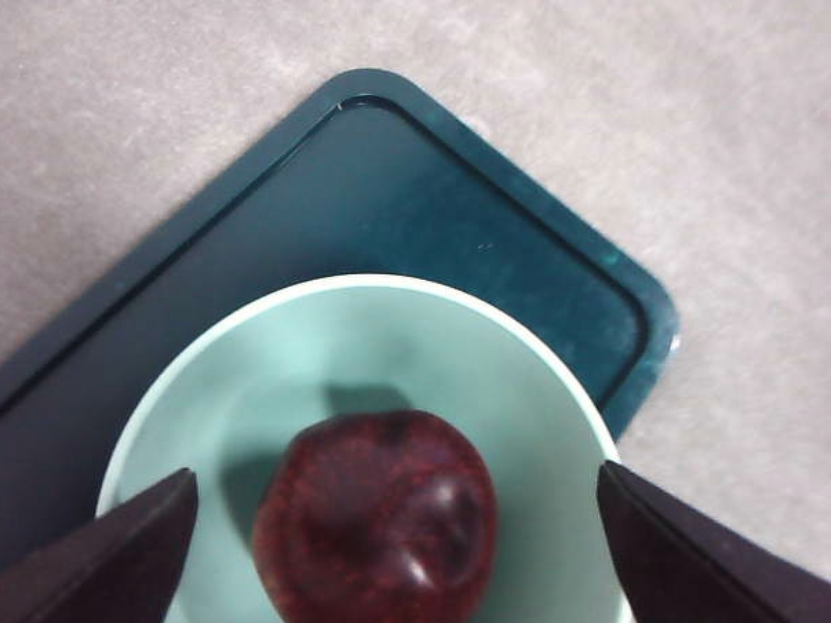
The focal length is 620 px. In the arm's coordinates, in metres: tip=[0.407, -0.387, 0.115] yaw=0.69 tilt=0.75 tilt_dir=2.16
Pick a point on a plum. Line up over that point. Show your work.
Plum: pixel (376, 532)
Going straight down, the gripper lands at: (397, 495)
Offset right in the image ~ -0.005 m
Offset up in the image ~ -0.008 m
Image right, in the arm's axes = (cos(yaw), sin(yaw)) = (cos(0.69), sin(0.69)) = (0.771, 0.637)
Image up, in the arm's axes = (-sin(yaw), cos(yaw)) = (-0.637, 0.771)
Move = offset right * image right + offset up * image up = -0.005 * (0.771, 0.637) + (-0.008) * (-0.637, 0.771) = (0.001, -0.009) m
New position = tip + move = (0.407, -0.387) + (0.001, -0.009) = (0.408, -0.396) m
Distance to move = sqrt(0.001**2 + (-0.009)**2) = 0.009 m
Lined up already (within 0.02 m)? 0.009 < 0.02, so yes
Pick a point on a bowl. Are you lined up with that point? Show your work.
Bowl: pixel (363, 332)
Going straight down, the gripper lands at: (397, 495)
Offset right in the image ~ -0.008 m
Offset up in the image ~ 0.049 m
Image right, in the arm's axes = (cos(yaw), sin(yaw)) = (cos(0.69), sin(0.69)) = (0.771, 0.637)
Image up, in the arm's axes = (-sin(yaw), cos(yaw)) = (-0.637, 0.771)
Move = offset right * image right + offset up * image up = -0.008 * (0.771, 0.637) + 0.049 * (-0.637, 0.771) = (-0.037, 0.033) m
New position = tip + move = (0.407, -0.387) + (-0.037, 0.033) = (0.370, -0.354) m
Distance to move = sqrt((-0.037)**2 + 0.033**2) = 0.050 m
Lined up (within 0.02 m)? 0.050 >= 0.02, so no
